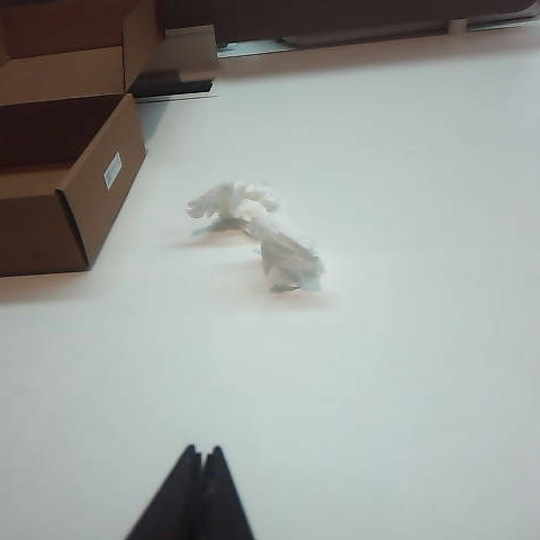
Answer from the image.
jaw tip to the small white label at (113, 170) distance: 0.35 metres
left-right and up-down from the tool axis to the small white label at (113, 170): 0.11 metres left and 0.06 metres down
